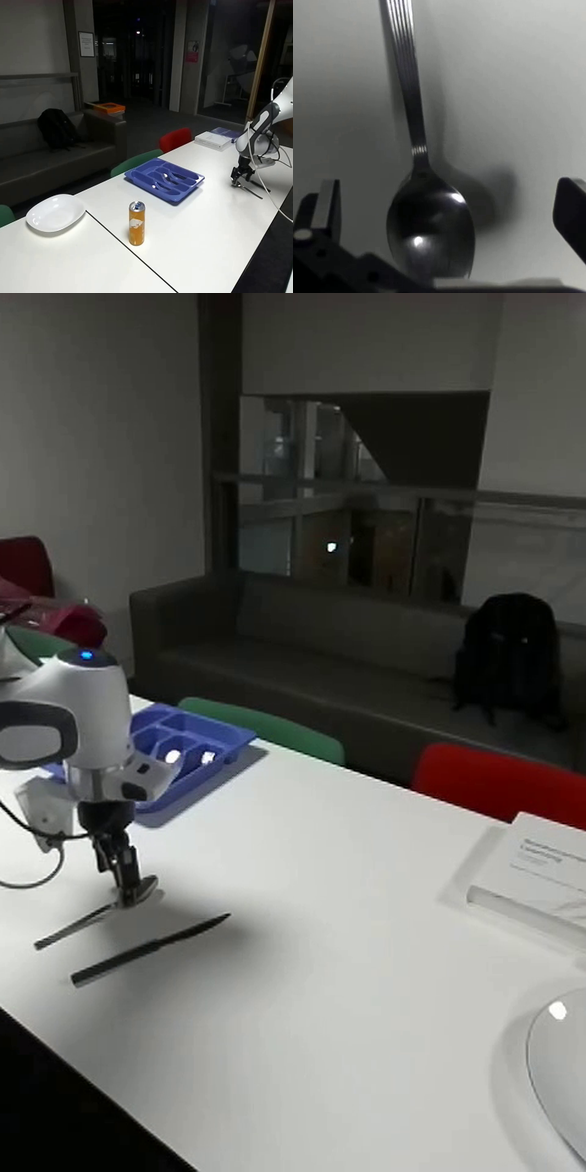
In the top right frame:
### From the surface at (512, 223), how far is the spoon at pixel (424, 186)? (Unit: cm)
5.5 centimetres.

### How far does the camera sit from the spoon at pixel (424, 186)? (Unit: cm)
19.0 centimetres.

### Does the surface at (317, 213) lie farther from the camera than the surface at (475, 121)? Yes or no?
No.

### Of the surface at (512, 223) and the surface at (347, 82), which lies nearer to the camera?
The surface at (347, 82).

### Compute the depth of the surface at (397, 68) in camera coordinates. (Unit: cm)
17.8 centimetres.

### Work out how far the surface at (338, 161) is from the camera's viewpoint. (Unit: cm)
19.2 centimetres.

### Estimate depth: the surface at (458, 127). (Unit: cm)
19.4 centimetres.

